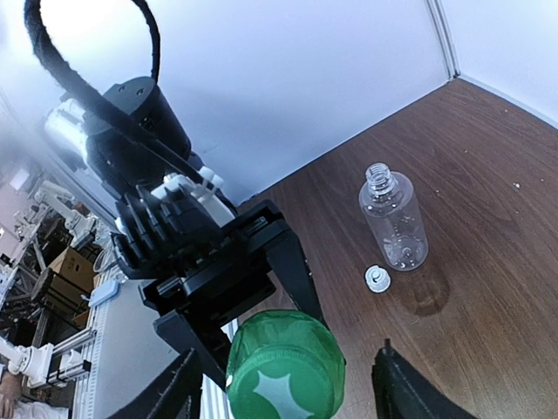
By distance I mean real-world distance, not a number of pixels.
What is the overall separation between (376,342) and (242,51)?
58.5 centimetres

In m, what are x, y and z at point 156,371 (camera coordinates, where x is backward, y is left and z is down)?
(-0.494, 0.254, 0.328)

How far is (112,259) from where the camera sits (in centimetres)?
88.6

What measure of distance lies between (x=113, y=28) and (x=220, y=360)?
2.073 ft

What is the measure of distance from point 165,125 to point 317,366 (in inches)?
6.34

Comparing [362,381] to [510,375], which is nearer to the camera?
[510,375]

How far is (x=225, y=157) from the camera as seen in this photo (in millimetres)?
690

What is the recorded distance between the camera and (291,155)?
726mm

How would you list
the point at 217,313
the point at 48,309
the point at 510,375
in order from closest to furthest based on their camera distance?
the point at 217,313
the point at 510,375
the point at 48,309

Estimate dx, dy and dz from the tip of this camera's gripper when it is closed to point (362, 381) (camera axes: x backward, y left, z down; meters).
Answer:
(-0.233, -0.099, 0.168)

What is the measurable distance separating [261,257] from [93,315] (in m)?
0.890

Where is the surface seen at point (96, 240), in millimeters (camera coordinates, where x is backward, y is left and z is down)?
(-981, 720, 126)

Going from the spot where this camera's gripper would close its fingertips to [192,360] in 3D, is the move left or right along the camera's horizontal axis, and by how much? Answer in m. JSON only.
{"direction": "left", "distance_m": 0.031}

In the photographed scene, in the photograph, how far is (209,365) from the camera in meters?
0.138

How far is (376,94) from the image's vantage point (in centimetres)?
67.8

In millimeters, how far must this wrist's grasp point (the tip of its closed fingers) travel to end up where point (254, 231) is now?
89

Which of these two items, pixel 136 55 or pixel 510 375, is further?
pixel 136 55

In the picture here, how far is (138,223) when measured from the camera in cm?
8.8

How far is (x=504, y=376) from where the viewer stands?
23.3cm

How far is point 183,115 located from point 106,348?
24.42 inches

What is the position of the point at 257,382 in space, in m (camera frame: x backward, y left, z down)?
(-0.066, 0.006, 0.044)

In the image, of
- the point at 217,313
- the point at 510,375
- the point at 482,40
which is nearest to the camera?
the point at 217,313

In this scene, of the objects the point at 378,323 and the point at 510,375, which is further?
the point at 378,323

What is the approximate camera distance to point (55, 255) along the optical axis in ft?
9.240

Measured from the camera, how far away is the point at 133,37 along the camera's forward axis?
1.586ft

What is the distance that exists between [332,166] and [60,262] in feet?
9.242

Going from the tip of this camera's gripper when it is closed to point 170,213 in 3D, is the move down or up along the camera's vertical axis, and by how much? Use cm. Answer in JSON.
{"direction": "up", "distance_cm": 5.3}
